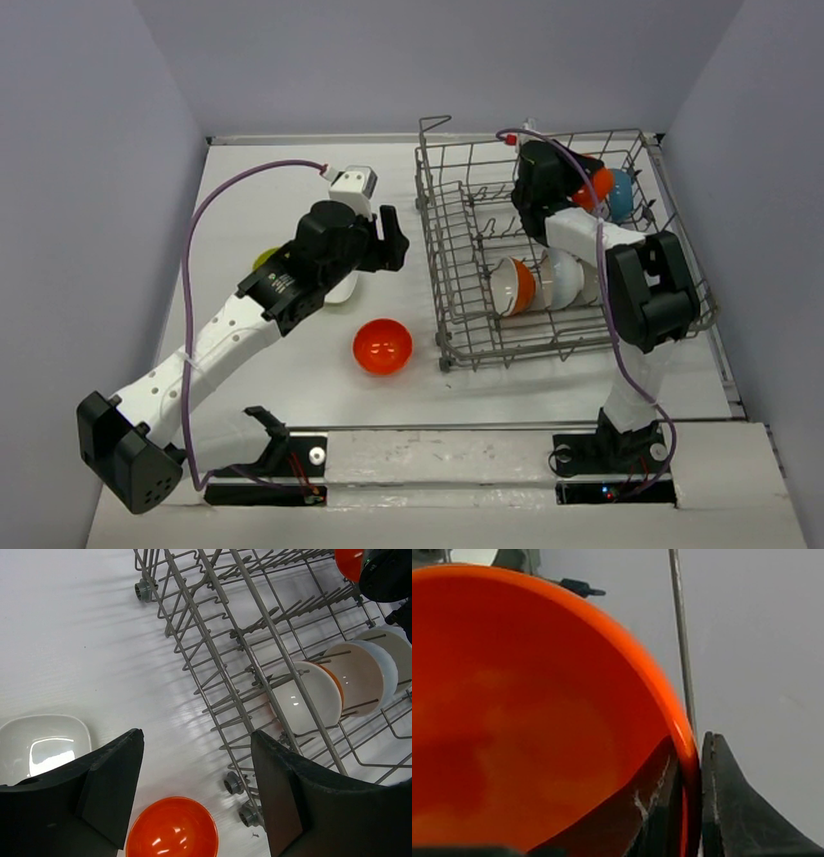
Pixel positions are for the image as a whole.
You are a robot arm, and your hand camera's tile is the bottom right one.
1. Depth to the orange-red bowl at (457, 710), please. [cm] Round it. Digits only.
18
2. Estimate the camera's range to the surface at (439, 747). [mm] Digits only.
188
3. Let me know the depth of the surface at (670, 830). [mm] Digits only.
98
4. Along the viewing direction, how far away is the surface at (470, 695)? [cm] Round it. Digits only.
18
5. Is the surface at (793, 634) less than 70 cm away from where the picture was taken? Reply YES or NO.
YES
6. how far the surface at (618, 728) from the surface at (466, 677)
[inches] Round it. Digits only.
2
